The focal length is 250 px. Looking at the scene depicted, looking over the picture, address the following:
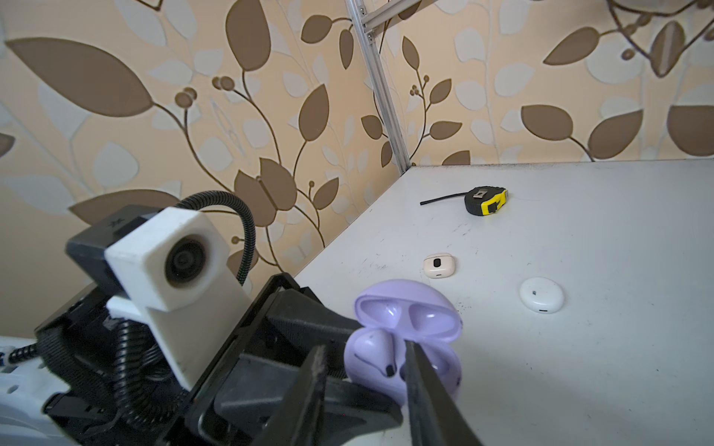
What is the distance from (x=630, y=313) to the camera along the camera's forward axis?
29.0 cm

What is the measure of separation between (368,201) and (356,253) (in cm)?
28.2

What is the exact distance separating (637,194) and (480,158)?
34.9cm

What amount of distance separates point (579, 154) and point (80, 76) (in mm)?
938

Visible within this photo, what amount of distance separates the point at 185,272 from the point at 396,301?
0.10 m

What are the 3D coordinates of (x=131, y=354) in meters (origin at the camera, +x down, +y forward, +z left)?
(0.064, 0.126, 0.117)

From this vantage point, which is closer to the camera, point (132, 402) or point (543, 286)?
point (132, 402)

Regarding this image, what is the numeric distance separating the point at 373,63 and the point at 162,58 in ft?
1.73

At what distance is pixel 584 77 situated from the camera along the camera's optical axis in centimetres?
48.6

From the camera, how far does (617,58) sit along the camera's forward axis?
44.6 cm

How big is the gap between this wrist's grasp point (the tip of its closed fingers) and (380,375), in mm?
16

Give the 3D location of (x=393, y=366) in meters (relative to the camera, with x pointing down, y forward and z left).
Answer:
(0.057, 0.103, -0.013)

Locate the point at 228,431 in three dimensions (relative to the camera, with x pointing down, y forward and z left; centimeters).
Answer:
(9.9, 12.4, 6.7)

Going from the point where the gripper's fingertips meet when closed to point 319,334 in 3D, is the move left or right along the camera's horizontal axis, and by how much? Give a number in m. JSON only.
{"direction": "left", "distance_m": 0.024}

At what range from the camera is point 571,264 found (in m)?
0.37

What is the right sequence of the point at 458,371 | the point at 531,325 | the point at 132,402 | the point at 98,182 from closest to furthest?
the point at 458,371, the point at 132,402, the point at 531,325, the point at 98,182

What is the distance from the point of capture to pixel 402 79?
0.75 meters

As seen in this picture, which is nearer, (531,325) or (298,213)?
(531,325)

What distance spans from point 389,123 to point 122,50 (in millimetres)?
653

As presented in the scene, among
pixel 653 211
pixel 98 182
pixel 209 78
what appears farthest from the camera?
pixel 209 78

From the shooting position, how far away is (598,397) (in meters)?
0.24

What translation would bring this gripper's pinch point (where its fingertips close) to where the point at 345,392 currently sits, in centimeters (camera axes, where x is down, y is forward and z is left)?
(2.1, 1.5, 0.8)

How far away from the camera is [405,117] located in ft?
2.67

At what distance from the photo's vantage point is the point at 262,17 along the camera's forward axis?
55.0cm

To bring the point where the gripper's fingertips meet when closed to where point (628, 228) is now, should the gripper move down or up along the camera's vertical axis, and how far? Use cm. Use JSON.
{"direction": "up", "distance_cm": 3.7}

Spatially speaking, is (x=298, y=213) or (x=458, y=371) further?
(x=298, y=213)

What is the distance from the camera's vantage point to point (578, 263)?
364 mm
